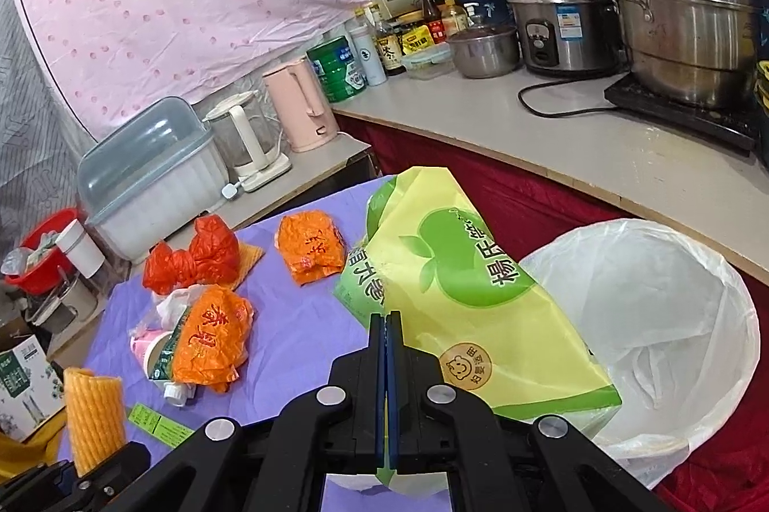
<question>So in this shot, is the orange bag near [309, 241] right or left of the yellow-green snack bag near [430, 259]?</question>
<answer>Left</answer>
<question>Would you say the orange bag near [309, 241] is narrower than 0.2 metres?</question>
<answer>Yes</answer>
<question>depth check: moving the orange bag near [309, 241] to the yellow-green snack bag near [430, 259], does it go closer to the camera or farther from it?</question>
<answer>Closer</answer>
